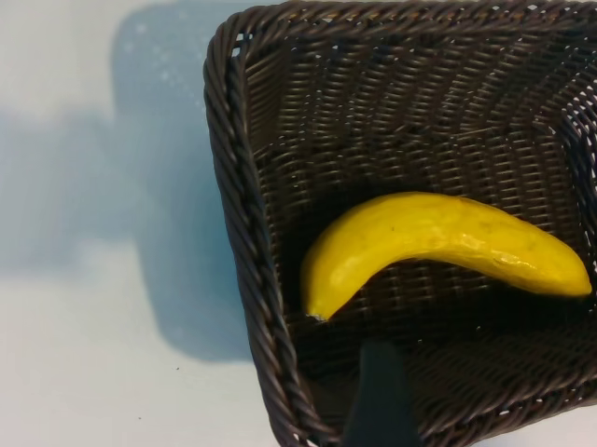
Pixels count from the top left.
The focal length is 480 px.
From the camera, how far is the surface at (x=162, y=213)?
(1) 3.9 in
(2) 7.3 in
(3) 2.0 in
(2)
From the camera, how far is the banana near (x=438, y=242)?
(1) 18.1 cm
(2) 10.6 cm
(1)
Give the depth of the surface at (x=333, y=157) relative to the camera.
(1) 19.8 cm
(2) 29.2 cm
(1)
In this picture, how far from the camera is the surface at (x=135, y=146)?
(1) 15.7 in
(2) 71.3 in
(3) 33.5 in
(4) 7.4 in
(4)
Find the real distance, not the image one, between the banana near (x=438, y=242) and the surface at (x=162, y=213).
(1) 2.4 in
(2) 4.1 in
(2)
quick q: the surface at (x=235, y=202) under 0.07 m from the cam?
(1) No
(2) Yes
(1)
